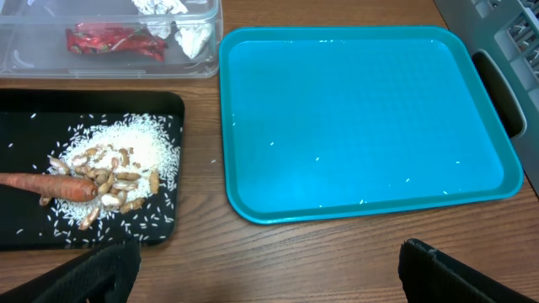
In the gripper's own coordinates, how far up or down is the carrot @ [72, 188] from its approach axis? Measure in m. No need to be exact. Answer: 0.09 down
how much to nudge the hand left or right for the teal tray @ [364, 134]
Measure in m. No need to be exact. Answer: 0.14 right
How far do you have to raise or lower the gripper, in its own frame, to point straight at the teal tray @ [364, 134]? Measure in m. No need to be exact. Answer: 0.08 down
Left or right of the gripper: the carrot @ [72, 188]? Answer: left
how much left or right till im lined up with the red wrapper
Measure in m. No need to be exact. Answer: 0.21 left
